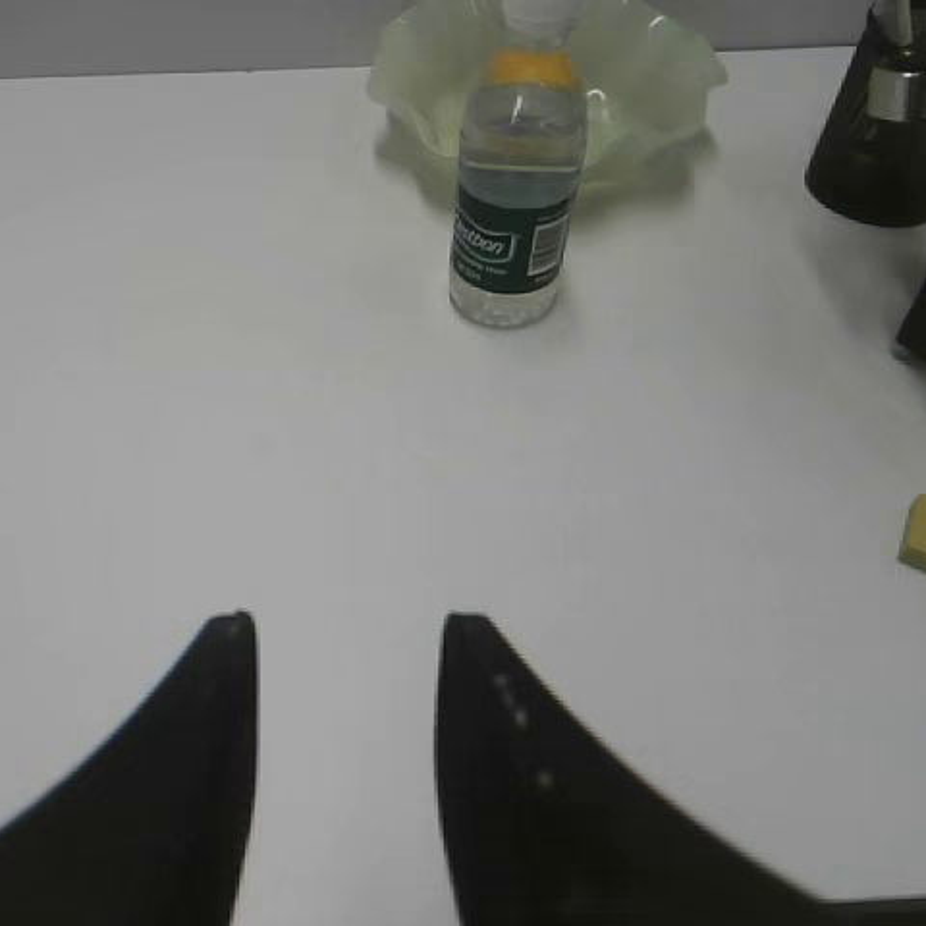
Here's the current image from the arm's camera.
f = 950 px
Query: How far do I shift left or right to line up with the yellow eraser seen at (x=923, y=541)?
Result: Right 244 mm
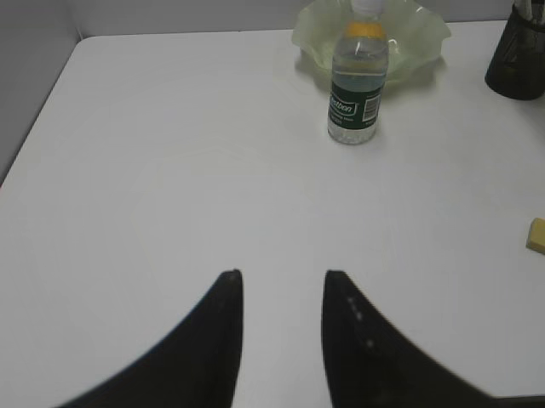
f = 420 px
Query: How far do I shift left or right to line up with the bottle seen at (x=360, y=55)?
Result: Right 84 mm
